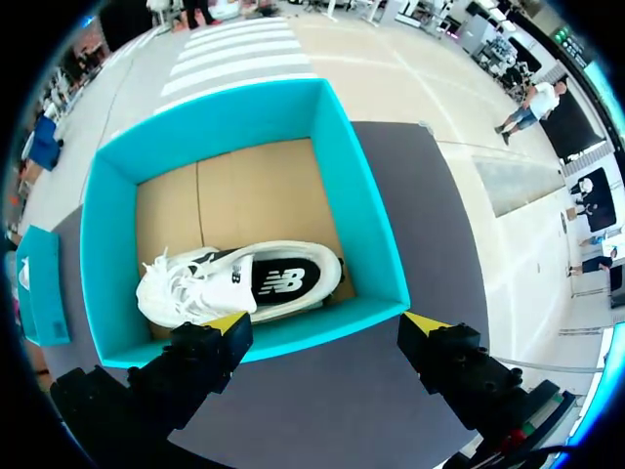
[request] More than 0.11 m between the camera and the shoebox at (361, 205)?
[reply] yes
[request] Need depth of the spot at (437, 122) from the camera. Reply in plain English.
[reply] Roughly 1.563 m.
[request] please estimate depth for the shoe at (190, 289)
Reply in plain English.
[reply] It's roughly 0.186 m from the lens.
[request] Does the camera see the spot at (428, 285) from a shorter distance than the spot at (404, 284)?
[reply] no
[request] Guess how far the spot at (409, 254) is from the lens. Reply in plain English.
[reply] Around 0.343 m.
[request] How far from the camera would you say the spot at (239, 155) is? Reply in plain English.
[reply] It's about 0.310 m away.
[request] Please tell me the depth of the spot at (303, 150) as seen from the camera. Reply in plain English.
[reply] That's 0.333 m.
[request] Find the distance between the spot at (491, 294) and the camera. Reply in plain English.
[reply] That's 1.277 m.
